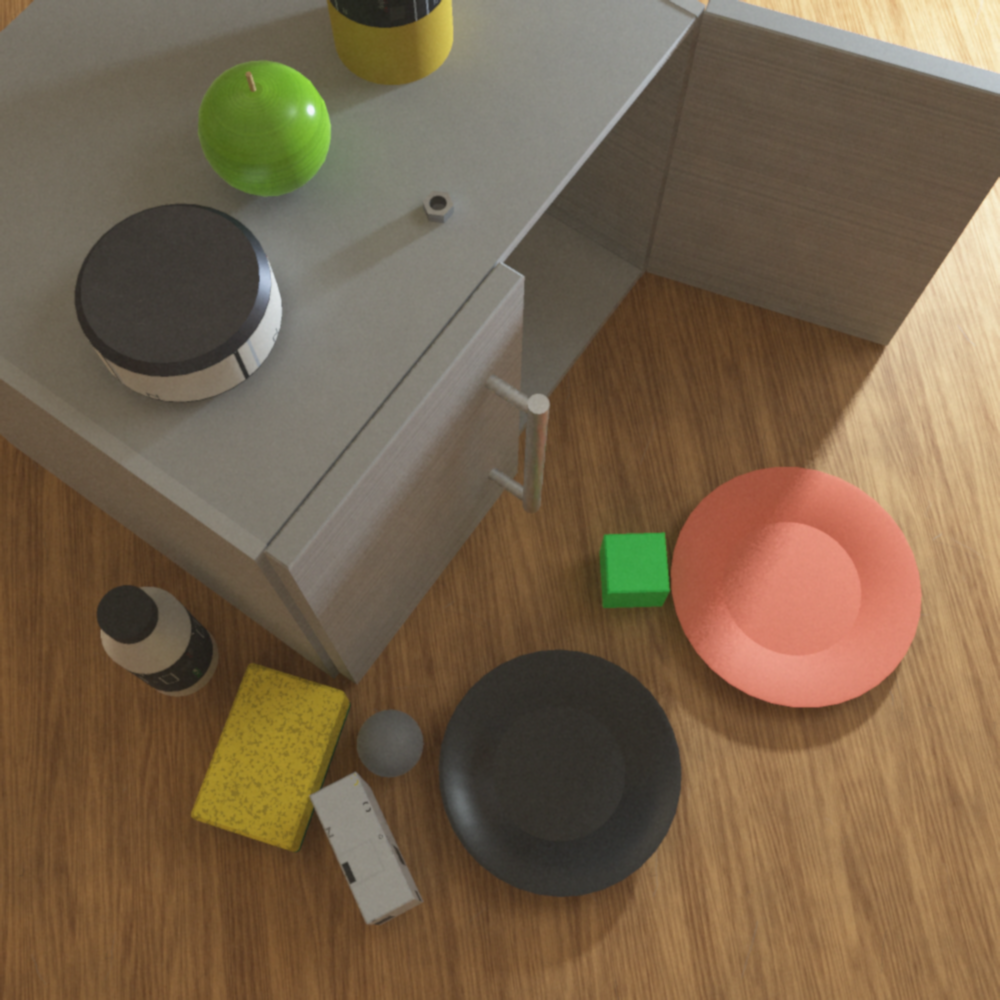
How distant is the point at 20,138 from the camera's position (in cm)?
57.9

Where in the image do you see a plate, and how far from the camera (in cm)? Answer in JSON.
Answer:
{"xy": [796, 587], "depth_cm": 76.4}

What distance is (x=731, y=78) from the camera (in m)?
0.641

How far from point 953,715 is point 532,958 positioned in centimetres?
29.9

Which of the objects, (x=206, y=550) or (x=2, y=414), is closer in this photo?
(x=206, y=550)

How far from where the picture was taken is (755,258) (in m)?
0.784

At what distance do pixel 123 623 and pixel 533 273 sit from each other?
376 millimetres

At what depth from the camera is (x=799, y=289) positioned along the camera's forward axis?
79.9 centimetres

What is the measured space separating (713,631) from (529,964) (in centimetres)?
22.8

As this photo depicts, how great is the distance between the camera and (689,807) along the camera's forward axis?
72.2cm

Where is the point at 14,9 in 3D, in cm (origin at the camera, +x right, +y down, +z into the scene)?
(-37.9, -38.3, 92.7)

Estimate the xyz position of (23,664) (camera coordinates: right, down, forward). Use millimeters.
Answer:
(-301, 104, 752)

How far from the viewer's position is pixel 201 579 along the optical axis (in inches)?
29.61

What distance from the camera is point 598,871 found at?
2.275 feet

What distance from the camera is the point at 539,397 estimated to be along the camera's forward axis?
591mm

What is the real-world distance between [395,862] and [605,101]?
0.408 m

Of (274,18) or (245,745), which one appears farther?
(245,745)

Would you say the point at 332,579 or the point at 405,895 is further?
the point at 405,895

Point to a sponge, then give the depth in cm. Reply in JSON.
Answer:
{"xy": [272, 757], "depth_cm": 69.7}
